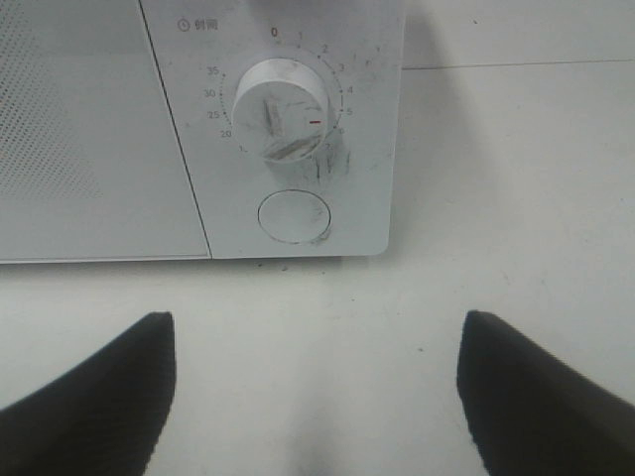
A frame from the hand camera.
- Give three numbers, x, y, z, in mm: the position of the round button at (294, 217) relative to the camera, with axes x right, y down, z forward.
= [-11, -1, 242]
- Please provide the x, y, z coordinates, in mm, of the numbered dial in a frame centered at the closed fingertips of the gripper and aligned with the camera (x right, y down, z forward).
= [-14, -73, 62]
